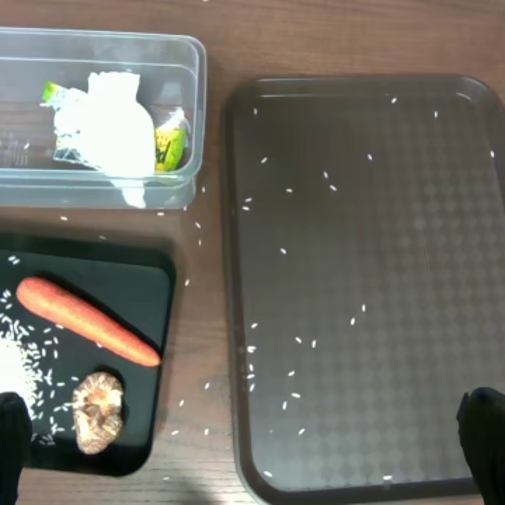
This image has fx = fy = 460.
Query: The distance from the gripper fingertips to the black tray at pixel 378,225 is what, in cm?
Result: 38.3 centimeters
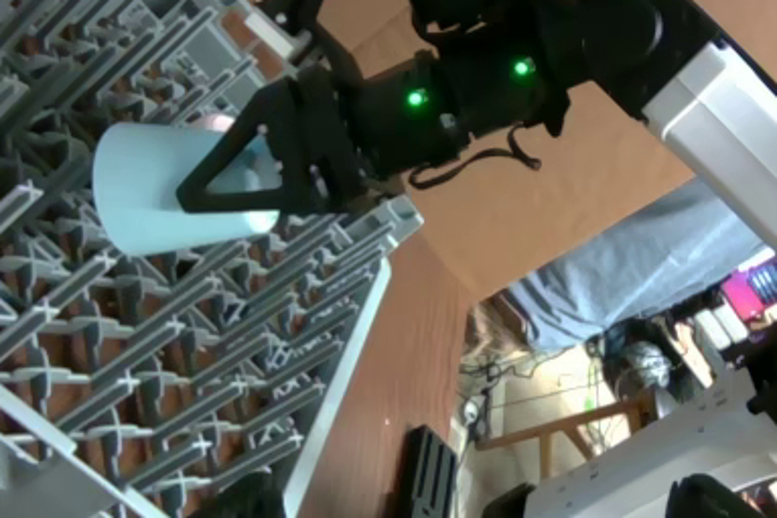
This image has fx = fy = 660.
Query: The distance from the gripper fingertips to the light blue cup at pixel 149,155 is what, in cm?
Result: 32.9 centimeters
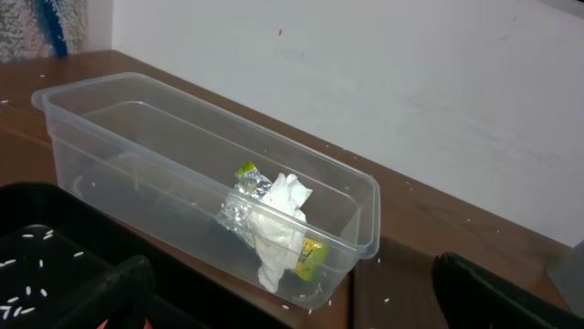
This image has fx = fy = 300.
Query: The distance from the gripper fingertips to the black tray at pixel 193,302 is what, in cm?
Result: 17.7 centimeters
